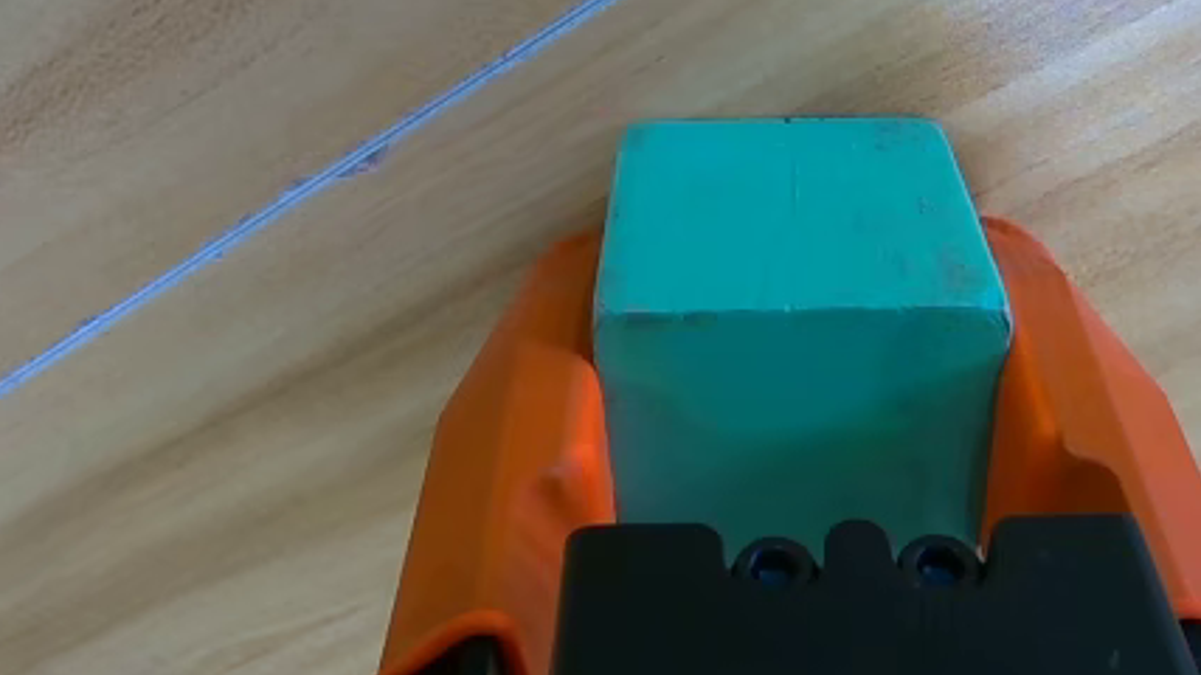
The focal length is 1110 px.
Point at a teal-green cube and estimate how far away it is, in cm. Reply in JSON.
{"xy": [788, 285], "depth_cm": 10.8}
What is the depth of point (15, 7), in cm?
13.3
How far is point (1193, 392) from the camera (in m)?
0.16
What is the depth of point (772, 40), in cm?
13.4
